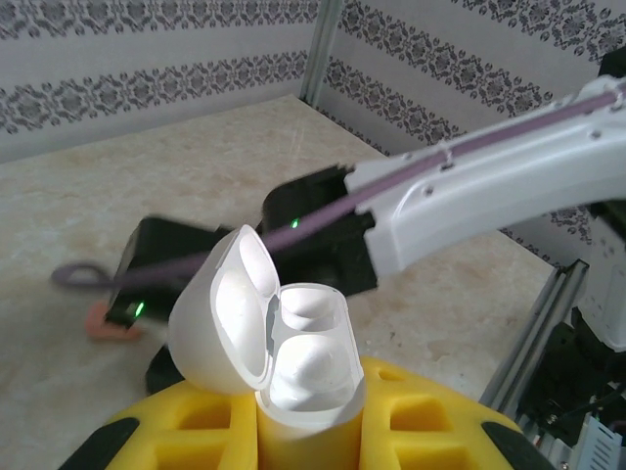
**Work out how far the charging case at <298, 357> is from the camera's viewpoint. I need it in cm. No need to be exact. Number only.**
8

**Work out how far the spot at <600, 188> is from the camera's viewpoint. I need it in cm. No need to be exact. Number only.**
22

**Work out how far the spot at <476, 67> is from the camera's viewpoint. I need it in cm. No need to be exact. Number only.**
74

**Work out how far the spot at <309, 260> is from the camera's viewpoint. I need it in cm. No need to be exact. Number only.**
22

